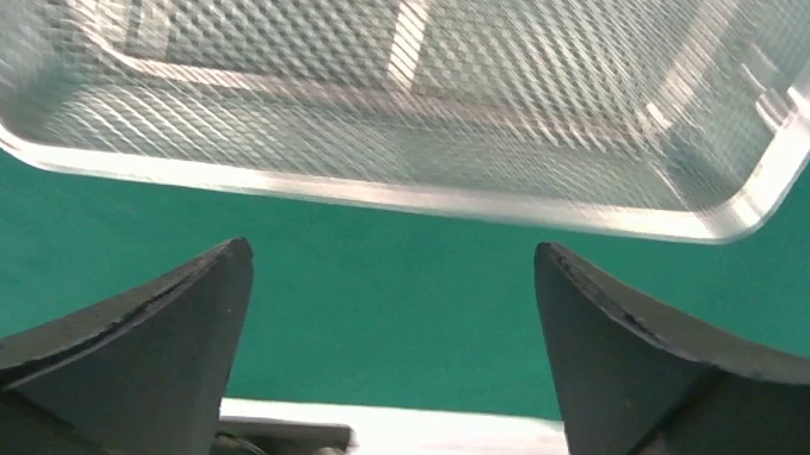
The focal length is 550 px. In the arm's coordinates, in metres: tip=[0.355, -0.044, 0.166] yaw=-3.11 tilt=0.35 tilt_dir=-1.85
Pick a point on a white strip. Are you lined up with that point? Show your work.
White strip: at (406, 24)
Spot straight below the gripper: (375, 65)
Error right in the picture ≈ 0.016 m
Error up in the picture ≈ 0.021 m
Picture right, in the arm's axes = (cos(yaw), sin(yaw)) = (cos(-3.11), sin(-3.11)) = (-1.000, -0.032)
Picture up, in the arm's axes = (-sin(yaw), cos(yaw)) = (0.032, -1.000)
Move = error right × picture right + error up × picture up = 0.016 × (-1.000, -0.032) + 0.021 × (0.032, -1.000) = (-0.015, -0.022) m
Target = tip + move = (0.355, -0.044) + (-0.015, -0.022) = (0.340, -0.066) m
Length of the move = √((-0.015)² + (-0.022)²) = 0.027 m
Lined up (within 0.02 m)? 0.027 ≥ 0.02, so no
